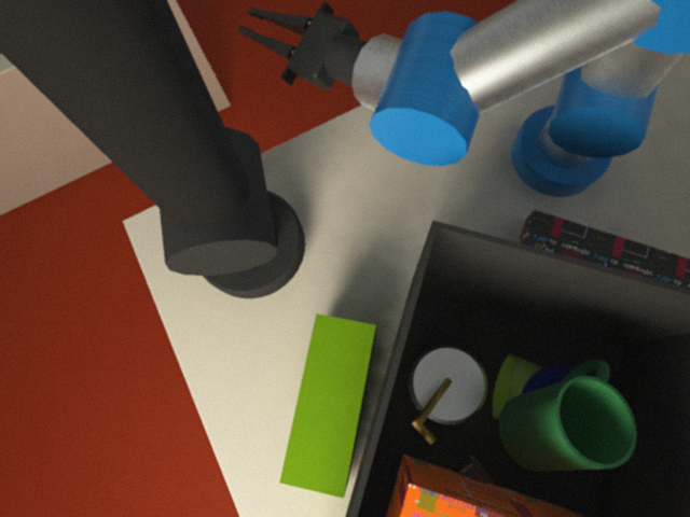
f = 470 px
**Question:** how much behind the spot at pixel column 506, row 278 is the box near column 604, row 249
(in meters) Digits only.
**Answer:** 0.096

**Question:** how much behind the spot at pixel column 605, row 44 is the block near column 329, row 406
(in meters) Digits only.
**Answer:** 0.127

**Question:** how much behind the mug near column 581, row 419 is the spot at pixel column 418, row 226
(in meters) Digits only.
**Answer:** 0.171

